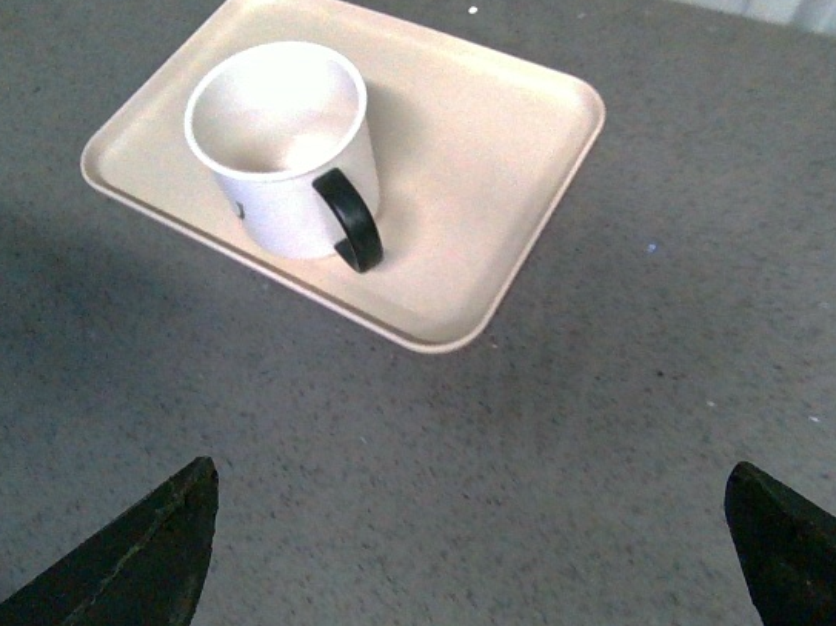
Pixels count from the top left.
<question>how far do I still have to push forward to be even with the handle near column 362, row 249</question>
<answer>Around 22.0 cm to go.</answer>
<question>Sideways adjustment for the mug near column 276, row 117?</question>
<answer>I'd say 9.6 cm left.</answer>
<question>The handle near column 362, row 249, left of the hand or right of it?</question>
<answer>left</answer>
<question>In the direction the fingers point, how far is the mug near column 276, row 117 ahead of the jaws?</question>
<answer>I'd say 30.5 cm.</answer>
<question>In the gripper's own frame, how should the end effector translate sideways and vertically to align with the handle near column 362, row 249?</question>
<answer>You'd move 3.9 cm left and 4.7 cm down.</answer>
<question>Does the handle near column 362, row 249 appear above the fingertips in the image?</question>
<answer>Yes.</answer>
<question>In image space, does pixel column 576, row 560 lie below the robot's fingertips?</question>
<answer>Yes.</answer>
